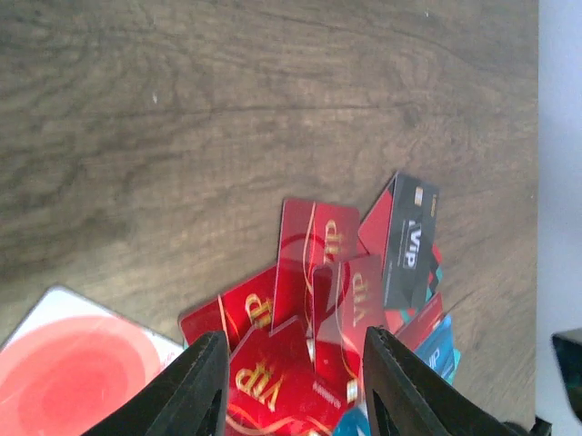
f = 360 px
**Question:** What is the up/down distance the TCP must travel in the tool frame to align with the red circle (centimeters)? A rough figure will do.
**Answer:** 2 down

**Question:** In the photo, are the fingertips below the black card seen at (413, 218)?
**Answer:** yes

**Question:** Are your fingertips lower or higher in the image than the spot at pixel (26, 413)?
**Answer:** higher

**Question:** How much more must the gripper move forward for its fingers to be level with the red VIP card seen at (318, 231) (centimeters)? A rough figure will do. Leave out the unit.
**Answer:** 9

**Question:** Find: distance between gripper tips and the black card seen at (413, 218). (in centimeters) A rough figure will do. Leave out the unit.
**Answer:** 16

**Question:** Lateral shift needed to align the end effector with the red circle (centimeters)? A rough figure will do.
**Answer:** 7 to the left

